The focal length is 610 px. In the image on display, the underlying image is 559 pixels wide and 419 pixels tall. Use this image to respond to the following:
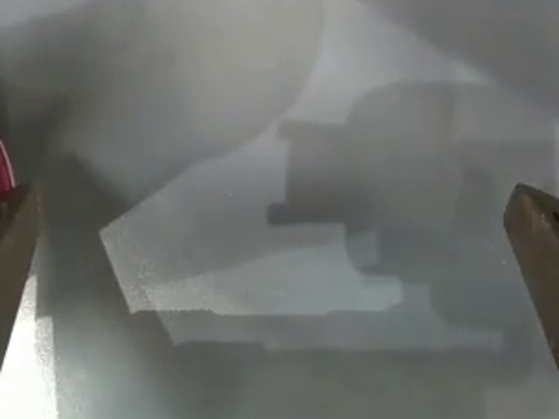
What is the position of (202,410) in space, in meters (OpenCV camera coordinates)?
(-0.019, 0.048, 0.144)

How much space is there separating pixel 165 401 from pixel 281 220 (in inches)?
2.03

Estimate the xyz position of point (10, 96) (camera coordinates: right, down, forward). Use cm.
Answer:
(-6.7, -2.8, 14.7)

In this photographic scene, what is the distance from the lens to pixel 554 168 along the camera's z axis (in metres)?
0.155

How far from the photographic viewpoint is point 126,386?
14.2 centimetres

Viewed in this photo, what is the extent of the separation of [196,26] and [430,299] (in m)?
0.087

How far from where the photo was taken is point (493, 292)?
14.9cm

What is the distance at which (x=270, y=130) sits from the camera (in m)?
0.150

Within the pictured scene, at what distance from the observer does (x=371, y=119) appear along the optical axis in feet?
0.499

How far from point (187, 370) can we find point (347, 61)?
3.33 inches

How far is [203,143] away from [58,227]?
0.041 m

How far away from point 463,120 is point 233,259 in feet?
0.215

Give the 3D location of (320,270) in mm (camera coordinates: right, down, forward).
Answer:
(9, 15, 149)

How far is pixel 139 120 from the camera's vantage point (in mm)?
149

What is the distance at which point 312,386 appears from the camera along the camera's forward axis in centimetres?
14.6

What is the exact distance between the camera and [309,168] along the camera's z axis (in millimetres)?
150

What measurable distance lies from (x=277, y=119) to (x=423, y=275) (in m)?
0.051

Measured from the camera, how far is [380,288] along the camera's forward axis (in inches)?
5.86
